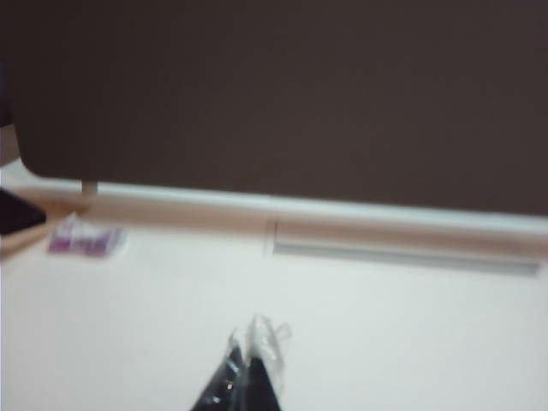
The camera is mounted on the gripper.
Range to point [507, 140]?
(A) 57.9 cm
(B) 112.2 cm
A

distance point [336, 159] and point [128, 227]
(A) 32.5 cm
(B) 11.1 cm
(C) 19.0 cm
A

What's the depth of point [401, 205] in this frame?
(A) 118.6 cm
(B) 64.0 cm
B

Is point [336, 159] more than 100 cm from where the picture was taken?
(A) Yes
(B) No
B

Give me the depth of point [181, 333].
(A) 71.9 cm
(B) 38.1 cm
B

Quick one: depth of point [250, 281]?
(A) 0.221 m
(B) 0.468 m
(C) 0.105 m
B

